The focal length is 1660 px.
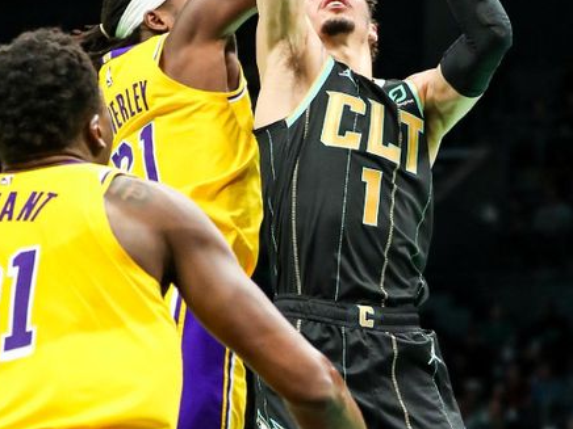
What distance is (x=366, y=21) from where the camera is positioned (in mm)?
5383

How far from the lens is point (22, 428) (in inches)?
122

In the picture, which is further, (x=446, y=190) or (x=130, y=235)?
(x=446, y=190)

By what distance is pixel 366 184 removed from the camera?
16.3 feet

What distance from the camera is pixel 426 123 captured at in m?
5.25

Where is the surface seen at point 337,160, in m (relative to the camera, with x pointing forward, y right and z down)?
(4.98, 0.15, -0.16)

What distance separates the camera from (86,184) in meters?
3.26

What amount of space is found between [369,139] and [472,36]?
1.56 ft

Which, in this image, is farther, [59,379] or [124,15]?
[124,15]

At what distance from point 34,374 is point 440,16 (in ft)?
68.4

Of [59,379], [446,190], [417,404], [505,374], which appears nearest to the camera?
[59,379]

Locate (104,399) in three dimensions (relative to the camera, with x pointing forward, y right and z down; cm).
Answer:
(317, -34, 35)

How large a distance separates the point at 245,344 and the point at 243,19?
2108mm

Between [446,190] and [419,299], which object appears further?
[446,190]

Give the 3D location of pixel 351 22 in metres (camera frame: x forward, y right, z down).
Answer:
(5.34, 0.21, -0.62)

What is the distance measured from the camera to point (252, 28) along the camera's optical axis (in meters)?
19.1

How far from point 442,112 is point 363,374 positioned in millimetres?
946

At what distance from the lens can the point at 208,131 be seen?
5184 mm

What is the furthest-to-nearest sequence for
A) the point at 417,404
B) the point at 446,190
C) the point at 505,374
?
the point at 446,190 > the point at 505,374 > the point at 417,404

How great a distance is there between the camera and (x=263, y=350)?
127 inches

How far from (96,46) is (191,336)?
121 centimetres

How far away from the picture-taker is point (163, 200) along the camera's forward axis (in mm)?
3235

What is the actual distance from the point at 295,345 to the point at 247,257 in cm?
196
